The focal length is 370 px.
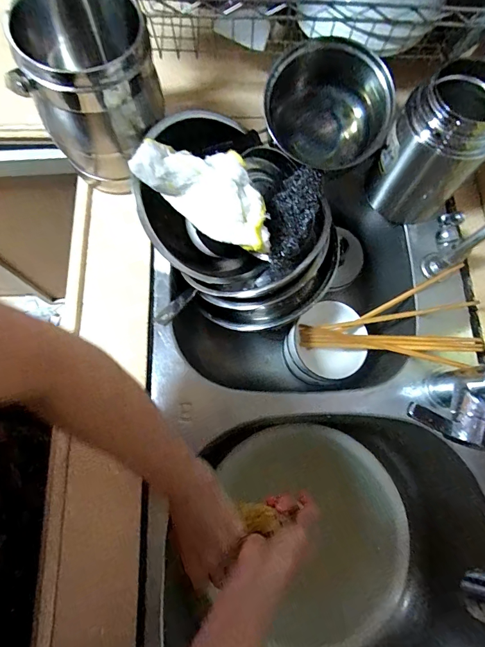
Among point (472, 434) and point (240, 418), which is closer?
point (472, 434)

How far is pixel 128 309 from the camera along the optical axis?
70.8 cm

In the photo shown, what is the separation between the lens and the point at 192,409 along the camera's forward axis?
0.445 metres

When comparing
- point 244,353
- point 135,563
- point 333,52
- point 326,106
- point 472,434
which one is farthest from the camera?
point 244,353

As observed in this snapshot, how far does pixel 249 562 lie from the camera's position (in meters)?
0.357

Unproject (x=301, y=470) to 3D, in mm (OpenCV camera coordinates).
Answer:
(86, 216, 537)

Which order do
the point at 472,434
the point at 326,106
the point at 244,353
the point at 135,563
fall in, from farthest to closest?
the point at 244,353 > the point at 326,106 > the point at 135,563 > the point at 472,434

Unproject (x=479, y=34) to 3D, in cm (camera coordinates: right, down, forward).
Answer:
(29.9, -36.3, 46.1)

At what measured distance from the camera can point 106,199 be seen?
551 mm

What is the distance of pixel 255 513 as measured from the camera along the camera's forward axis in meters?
0.408

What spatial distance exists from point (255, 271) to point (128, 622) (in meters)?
0.425

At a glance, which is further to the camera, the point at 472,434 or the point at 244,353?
the point at 244,353

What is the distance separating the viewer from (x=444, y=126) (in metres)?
0.397

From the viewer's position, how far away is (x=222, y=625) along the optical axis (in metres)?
0.318

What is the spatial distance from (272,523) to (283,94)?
550mm

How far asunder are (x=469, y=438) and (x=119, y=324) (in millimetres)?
596

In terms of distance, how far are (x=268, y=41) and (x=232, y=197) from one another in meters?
0.274

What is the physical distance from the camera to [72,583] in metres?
0.393

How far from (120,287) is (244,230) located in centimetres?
35.1

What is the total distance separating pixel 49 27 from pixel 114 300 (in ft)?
1.310

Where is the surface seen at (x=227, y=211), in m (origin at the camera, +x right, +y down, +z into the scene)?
(-0.017, -0.126, 0.410)

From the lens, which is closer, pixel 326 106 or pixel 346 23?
pixel 346 23

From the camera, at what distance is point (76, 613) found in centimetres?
38.5
